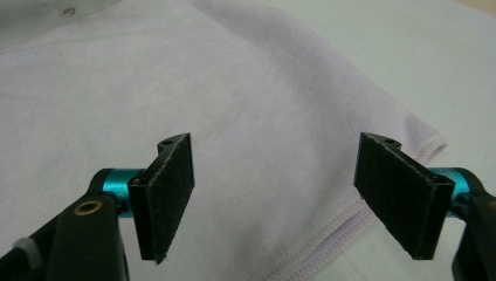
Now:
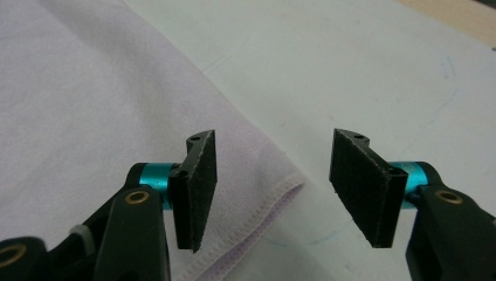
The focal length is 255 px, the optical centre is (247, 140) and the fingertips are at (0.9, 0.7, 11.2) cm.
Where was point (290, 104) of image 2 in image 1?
[417, 91]
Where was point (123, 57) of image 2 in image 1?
[275, 45]
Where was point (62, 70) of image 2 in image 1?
[221, 53]
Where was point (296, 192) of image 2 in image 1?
[440, 150]
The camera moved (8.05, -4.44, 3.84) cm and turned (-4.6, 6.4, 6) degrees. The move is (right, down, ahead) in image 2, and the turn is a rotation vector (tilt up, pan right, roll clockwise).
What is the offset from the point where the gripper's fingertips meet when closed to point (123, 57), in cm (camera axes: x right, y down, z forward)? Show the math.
Same point in image 1: (275, 45)
Lens distortion: small
With the camera's turn undone = (275, 45) rotated by (4.6, -6.4, -6) degrees = (235, 20)
Disparity in x = 235 - 123 = 112 px
Pixels from centre = 235 - 247 = -12 px
Depth = (focal length * move right - pixels from centre * move ahead) / disparity = (255 * 8.05 - (-12) * 3.84) / 112 = (2052.75 - (-46.08)) / 112 = 2098.83 / 112 = 18.7 cm
Right of the camera = (x - centre x) * depth / focal length = (123 - 247) * 18.7 / 255 = -9.1 cm
Down from the camera = (y - centre y) * depth / focal length = (57 - 140) * 18.7 / 255 = -6.1 cm
From the fingertips = (right, down, depth) - fingertips = (-9.1, -6.1, 18.7) - (0.9, 0.7, 11.2) = (-10.0, -6.8, 7.5) cm
Would the fingertips close on that exact spot? no
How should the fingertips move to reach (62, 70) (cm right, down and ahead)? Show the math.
Same point in image 1: (221, 53)
Lens distortion: small
With the camera's turn undone = (221, 53) rotated by (4.6, -6.4, -6) degrees = (180, 32)
Disparity in x = 180 - 62 = 118 px
Pixels from centre = 180 - 247 = -67 px
Depth = (focal length * move right - pixels from centre * move ahead) / disparity = (255 * 8.05 - (-67) * 3.84) / 118 = (2052.75 - (-257.28)) / 118 = 2310.03 / 118 = 19.6 cm
Right of the camera ≈ -14.4 cm
Down from the camera ≈ -5.4 cm
From the fingertips = (right, down, depth) - fingertips = (-14.4, -5.4, 19.6) - (0.9, 0.7, 11.2) = (-15.3, -6.1, 8.4) cm
Would the fingertips close on that exact spot? no
